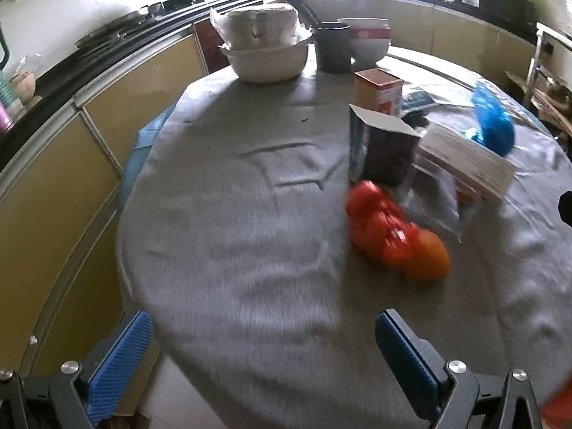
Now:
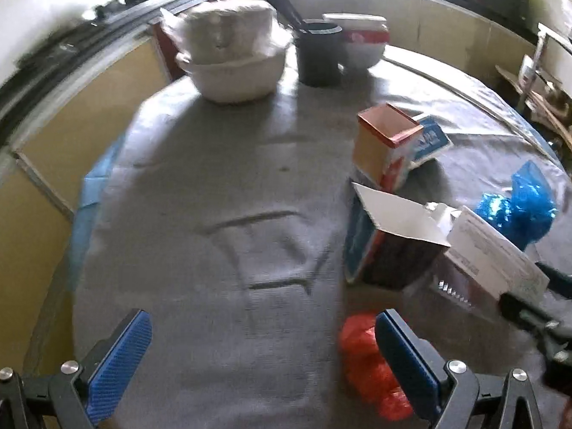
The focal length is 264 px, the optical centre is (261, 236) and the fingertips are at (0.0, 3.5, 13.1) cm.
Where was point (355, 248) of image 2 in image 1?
[354, 153]
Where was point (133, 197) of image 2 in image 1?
[182, 139]
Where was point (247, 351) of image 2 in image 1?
[269, 227]
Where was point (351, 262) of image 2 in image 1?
[353, 165]
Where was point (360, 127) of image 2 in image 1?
[357, 82]
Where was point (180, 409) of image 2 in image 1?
[206, 277]
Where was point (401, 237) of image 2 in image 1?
[384, 131]
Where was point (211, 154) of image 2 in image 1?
[247, 113]
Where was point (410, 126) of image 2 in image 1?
[393, 79]
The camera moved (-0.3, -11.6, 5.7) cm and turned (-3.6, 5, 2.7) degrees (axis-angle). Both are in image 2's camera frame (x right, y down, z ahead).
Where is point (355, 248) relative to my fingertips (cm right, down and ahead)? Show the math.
Match in image 1: (354, 153)
Lens distortion: too large to triangulate
Depth by eye ≈ 19.5 cm
Right of the camera ≈ 7.2 cm
Down from the camera ≈ 1.0 cm
Offset = (right, down, depth) - fingertips = (7.2, 1.0, 19.5) - (0.0, 3.5, 13.1) = (7.2, -2.5, 6.4) cm
Would the fingertips close on that exact spot? no
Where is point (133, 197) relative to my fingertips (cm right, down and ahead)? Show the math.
Match in image 1: (182, 139)
Lens distortion: too large to triangulate
Depth by eye ≈ 29.2 cm
Right of the camera ≈ -15.6 cm
Down from the camera ≈ -4.7 cm
Offset = (right, down, depth) - fingertips = (-15.6, -4.7, 29.2) - (0.0, 3.5, 13.1) = (-15.6, -8.2, 16.1) cm
Would the fingertips close on that exact spot? no
